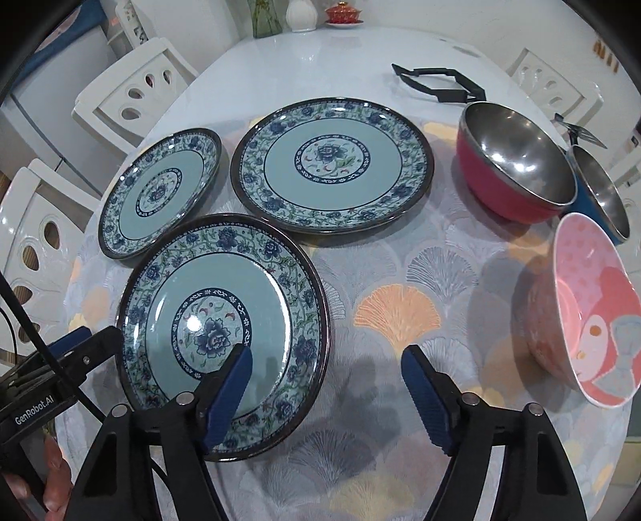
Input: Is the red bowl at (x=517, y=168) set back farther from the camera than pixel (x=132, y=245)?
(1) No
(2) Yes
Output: 1
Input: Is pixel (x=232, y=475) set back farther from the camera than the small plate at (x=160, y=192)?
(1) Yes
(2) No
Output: 2
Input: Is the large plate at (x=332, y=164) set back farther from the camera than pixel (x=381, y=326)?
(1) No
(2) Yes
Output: 2
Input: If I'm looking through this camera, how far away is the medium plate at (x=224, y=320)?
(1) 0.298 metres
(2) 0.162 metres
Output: 2
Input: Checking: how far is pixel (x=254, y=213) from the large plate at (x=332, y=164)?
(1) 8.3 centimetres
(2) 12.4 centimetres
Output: 1
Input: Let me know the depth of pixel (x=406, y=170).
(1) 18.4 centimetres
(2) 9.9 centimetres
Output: 1
